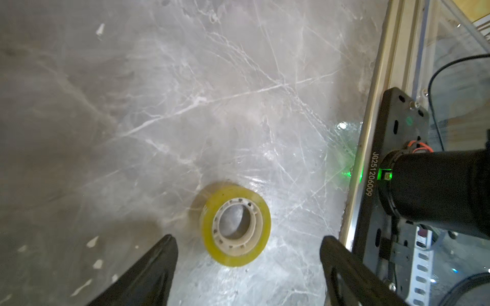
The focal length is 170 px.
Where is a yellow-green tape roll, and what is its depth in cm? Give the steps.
Position in the image: (233, 252)
Opposite edges: (201, 213), (267, 240)
Apparent size = √((267 - 201)² + (240 - 213)²) = 71 px
True size ≈ 5.0 cm
Distance from the camera = focal length × true size / apparent size = 170 × 5.0 / 71 = 12.0 cm
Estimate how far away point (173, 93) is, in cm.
12.8
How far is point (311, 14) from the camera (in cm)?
18.1
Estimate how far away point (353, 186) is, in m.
0.175
